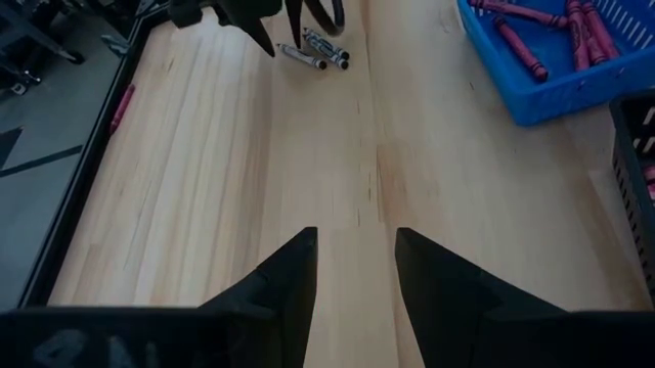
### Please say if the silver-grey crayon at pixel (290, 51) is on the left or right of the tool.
Left

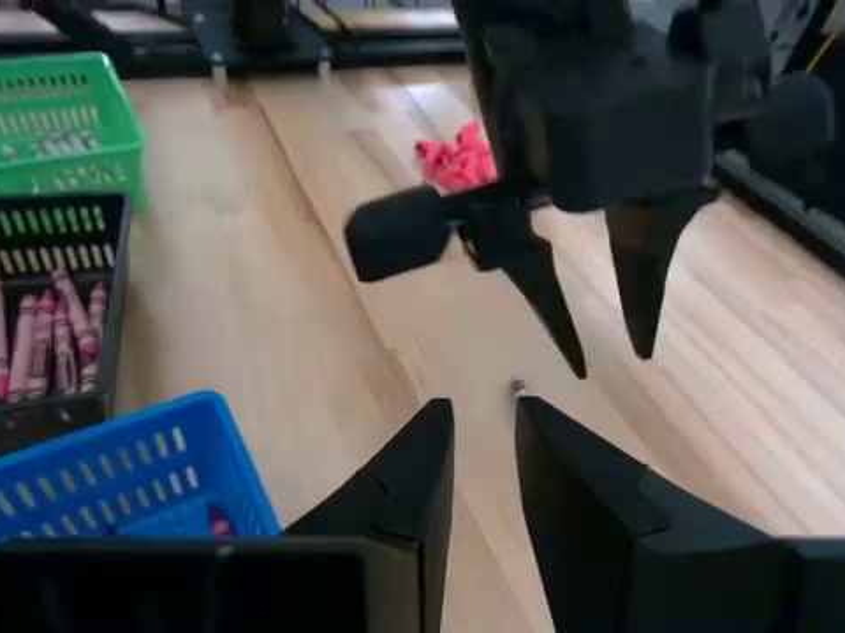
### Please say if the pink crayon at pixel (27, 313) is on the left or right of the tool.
Left

